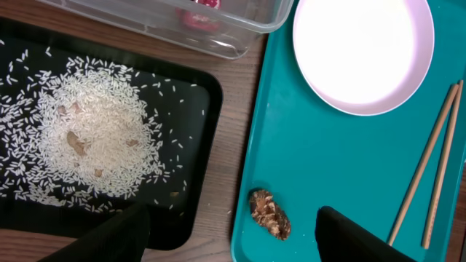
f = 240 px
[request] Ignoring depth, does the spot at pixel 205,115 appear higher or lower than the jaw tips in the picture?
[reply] higher
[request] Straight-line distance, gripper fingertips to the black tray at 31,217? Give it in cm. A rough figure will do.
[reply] 26
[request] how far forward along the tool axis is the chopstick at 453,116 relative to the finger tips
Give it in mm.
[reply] 233
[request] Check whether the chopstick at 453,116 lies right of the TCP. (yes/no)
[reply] yes
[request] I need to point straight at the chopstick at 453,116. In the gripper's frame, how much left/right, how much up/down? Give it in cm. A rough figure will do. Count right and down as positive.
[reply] [31, 5]
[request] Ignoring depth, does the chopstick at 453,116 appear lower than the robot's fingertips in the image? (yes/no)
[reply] no
